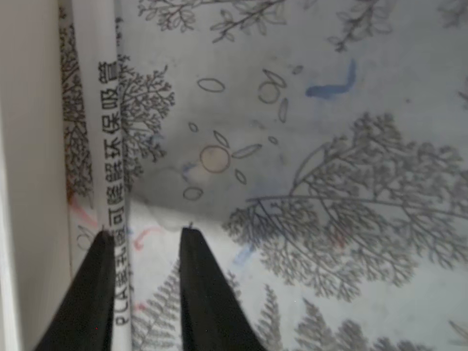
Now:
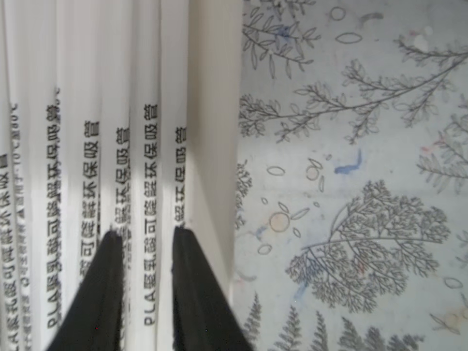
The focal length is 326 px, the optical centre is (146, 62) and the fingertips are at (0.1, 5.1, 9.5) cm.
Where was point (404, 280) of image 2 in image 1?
[411, 268]
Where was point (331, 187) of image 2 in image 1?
[300, 117]
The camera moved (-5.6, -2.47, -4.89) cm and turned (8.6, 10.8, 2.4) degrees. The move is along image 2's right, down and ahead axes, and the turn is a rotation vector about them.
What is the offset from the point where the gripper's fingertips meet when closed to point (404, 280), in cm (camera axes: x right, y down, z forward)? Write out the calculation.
In image 1: (411, 268)
Lens distortion: small
With the camera's turn undone = (411, 268) rotated by (-8.6, -10.8, -2.4) degrees = (351, 300)
Parallax in x = 351 - 404 = -53 px
Pixels from centre = 351 - 146 = 205 px
Depth = (focal length · move right - pixels from centre · move ahead) / parallax = (326 · (-5.6) - 205 · (-4.89)) / (-53) = (-1825.6 - (-1002.45)) / (-53) = -823.15 / (-53) = 15.5 cm
Right of the camera ≈ 12.3 cm
Down from the camera ≈ 9.7 cm
From the fingertips = (right, down, depth) - fingertips = (12.3, 9.7, 15.5) - (0.1, 5.1, 9.5) = (12.2, 4.6, 6.0) cm
Between the fingers? no
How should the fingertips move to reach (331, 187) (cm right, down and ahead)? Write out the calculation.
In image 1: (300, 117)
Lens distortion: small
With the camera's turn undone = (300, 117) rotated by (-8.6, -10.8, -2.4) degrees = (237, 158)
Parallax in x = 237 - 331 = -94 px
Pixels from centre = 237 - 146 = 91 px
Depth = (focal length · move right - pixels from centre · move ahead) / parallax = (326 · (-5.6) - 91 · (-4.89)) / (-94) = (-1825.6 - (-444.99)) / (-94) = -1380.61 / (-94) = 14.7 cm
Right of the camera ≈ 8.4 cm
Down from the camera ≈ 5.3 cm
From the fingertips = (right, down, depth) - fingertips = (8.4, 5.3, 14.7) - (0.1, 5.1, 9.5) = (8.3, 0.2, 5.2) cm
Between the fingers? no
